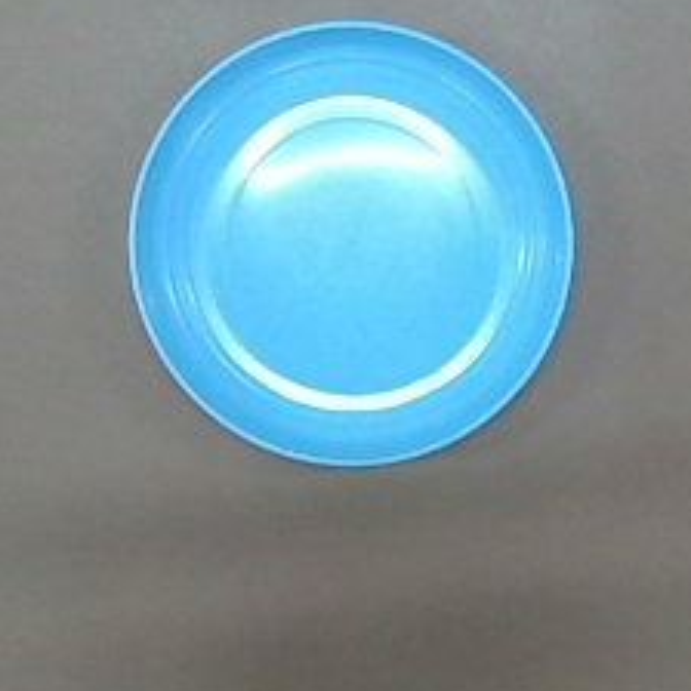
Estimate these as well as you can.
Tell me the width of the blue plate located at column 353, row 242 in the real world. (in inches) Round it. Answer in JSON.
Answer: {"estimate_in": 8}
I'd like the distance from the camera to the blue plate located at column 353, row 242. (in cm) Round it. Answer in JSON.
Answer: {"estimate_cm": 55}
